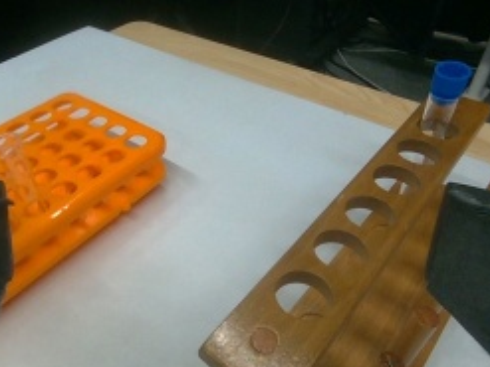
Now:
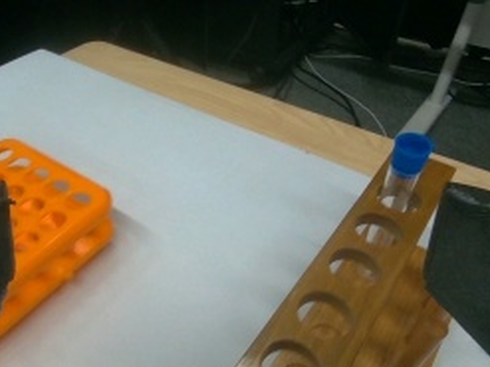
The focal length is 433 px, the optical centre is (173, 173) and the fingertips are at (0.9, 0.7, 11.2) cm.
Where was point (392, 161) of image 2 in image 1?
[431, 91]
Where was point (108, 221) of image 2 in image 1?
[161, 163]
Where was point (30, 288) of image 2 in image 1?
[91, 215]
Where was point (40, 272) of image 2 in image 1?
[100, 202]
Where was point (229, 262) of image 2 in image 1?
[270, 204]
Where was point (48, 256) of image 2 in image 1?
[105, 190]
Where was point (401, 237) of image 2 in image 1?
[438, 159]
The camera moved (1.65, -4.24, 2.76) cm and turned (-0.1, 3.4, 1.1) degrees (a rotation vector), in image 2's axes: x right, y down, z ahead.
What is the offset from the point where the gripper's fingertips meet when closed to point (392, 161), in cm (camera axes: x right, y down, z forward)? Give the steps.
In image 1: (431, 91)
Lens distortion: small
With the camera's turn undone = (431, 91) rotated by (0.1, -3.4, -1.1) degrees = (396, 88)
Disparity in y = 88 - 161 = -73 px
Pixels from centre = 88 - 173 = -85 px
Depth = (focal length * move down - pixels from centre * move ahead) / disparity = (433 * (-4.24) - (-85) * 2.76) / (-73) = (-1835.92 - (-234.6)) / (-73) = -1601.32 / (-73) = 21.9 cm
Right of the camera = (x - centre x) * depth / focal length = (392 - 173) * 21.9 / 433 = 11.1 cm
Down from the camera = (y - centre y) * depth / focal length = (161 - 173) * 21.9 / 433 = -0.6 cm
From the fingertips = (right, down, depth) - fingertips = (11.1, -0.6, 21.9) - (0.9, 0.7, 11.2) = (10.2, -1.3, 10.7) cm
Between the fingers? no
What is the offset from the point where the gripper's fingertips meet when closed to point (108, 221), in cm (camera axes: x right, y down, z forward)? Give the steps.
In image 1: (161, 163)
Lens distortion: small
With the camera's turn undone = (161, 163) rotated by (0.1, -3.4, -1.1) degrees = (135, 163)
Disparity in y = 163 - 221 = -58 px
Pixels from centre = 163 - 173 = -10 px
Depth = (focal length * move down - pixels from centre * move ahead) / disparity = (433 * (-4.24) - (-10) * 2.76) / (-58) = (-1835.92 - (-27.6)) / (-58) = -1808.32 / (-58) = 31.2 cm
Right of the camera = (x - centre x) * depth / focal length = (108 - 173) * 31.2 / 433 = -4.7 cm
Down from the camera = (y - centre y) * depth / focal length = (221 - 173) * 31.2 / 433 = 3.5 cm
From the fingertips = (right, down, depth) - fingertips = (-4.7, 3.5, 31.2) - (0.9, 0.7, 11.2) = (-5.6, 2.8, 20.0) cm
Between the fingers? no
